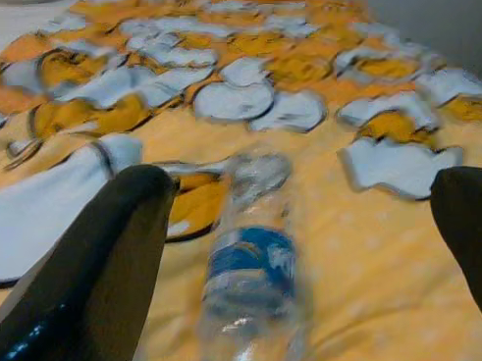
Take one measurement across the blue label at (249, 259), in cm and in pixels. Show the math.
Real size ≈ 5.2 cm
Endpoints: (211, 256), (295, 264)
Size in the image = √((295 − 211)² + (264 − 256)²) = 84 px
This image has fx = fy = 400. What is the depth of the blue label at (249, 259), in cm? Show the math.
Depth = focal length × real size / size in the image = 400 × 5.2 / 84 = 24.8 cm
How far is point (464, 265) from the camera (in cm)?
9.1
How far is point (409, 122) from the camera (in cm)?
48.7
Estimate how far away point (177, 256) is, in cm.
27.7
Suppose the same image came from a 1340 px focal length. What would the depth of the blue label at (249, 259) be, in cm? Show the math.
Depth = focal length × real size / size in the image = 1340 × 5.2 / 84 = 83.0 cm
